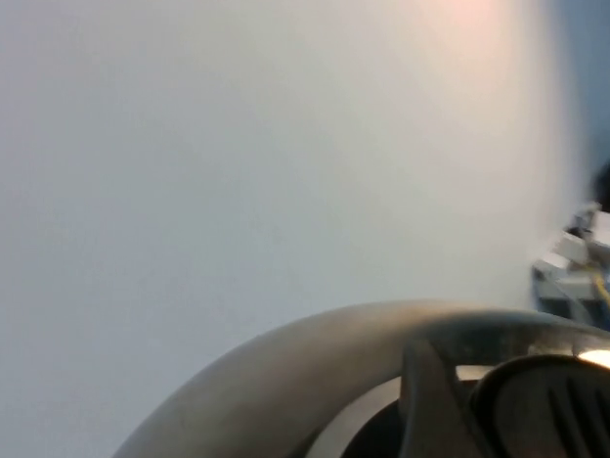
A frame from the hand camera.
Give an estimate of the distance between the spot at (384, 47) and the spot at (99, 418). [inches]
21.2
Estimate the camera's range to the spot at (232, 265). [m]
0.580
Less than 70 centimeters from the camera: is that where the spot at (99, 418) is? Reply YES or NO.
YES.
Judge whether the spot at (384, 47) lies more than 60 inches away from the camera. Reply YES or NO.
NO.
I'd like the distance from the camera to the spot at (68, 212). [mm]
462
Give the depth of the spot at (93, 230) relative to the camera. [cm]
47.8
